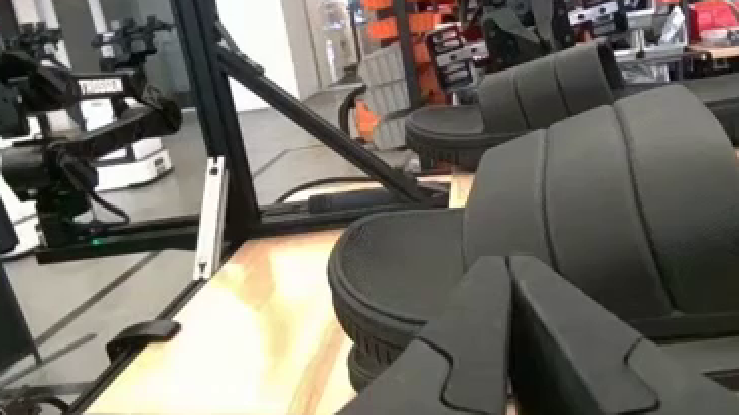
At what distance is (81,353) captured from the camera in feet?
8.584

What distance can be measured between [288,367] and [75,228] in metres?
0.479

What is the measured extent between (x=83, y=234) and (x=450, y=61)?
0.541 m

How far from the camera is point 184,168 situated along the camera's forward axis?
3892 mm

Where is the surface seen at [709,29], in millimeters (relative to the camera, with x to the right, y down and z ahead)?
(1122, -586, 2006)

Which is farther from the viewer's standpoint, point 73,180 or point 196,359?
point 73,180

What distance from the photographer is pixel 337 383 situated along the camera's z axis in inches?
18.72

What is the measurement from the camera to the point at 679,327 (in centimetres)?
15.4

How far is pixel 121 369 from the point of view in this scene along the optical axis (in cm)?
56.2

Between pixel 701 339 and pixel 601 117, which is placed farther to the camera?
pixel 601 117

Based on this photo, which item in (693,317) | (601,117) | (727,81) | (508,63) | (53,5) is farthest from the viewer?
(53,5)

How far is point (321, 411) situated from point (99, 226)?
53.8 cm

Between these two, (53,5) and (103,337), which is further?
(53,5)

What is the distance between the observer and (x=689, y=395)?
0.192 feet

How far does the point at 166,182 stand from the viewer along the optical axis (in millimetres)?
3764

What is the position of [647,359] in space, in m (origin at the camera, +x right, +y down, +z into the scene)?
(0.029, 0.016, 0.066)

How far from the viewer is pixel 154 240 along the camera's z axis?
0.855 metres

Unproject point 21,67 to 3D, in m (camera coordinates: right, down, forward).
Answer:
(-0.393, -0.160, 0.778)

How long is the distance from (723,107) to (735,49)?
5.945 ft

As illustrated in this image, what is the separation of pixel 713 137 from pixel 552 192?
0.145 ft

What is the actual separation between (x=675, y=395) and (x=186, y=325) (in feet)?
1.968

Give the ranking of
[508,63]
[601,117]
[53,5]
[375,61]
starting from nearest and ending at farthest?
[601,117] < [508,63] < [375,61] < [53,5]

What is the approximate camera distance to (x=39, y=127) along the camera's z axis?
2.692ft
